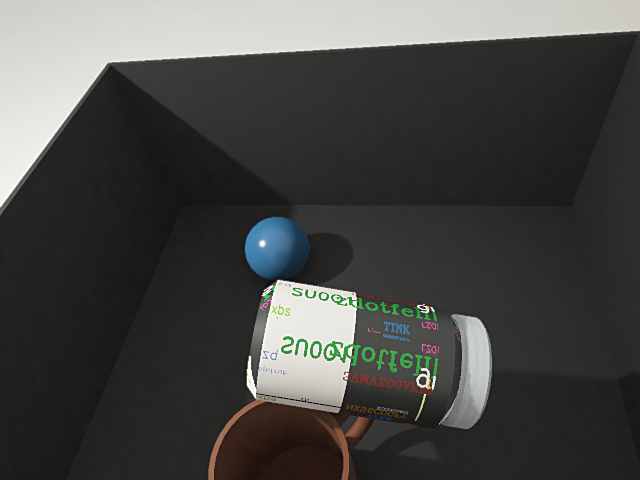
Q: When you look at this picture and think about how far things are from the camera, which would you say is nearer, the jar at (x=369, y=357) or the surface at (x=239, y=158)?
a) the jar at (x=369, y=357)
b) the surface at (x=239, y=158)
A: a) the jar at (x=369, y=357)
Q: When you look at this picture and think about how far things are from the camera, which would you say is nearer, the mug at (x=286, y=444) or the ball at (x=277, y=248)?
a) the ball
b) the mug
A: b) the mug
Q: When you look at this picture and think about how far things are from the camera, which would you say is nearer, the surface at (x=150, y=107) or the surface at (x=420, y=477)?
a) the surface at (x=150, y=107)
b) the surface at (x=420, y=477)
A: b) the surface at (x=420, y=477)
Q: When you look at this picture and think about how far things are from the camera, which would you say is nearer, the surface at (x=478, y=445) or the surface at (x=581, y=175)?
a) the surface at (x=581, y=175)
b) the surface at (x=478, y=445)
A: b) the surface at (x=478, y=445)
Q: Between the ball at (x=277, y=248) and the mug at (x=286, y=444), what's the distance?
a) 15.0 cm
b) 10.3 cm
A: a) 15.0 cm
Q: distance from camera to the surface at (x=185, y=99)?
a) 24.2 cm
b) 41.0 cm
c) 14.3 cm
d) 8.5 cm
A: b) 41.0 cm
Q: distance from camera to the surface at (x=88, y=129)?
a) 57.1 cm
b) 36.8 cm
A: b) 36.8 cm
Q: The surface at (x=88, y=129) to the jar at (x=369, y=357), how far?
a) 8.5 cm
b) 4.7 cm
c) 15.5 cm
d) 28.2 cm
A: d) 28.2 cm
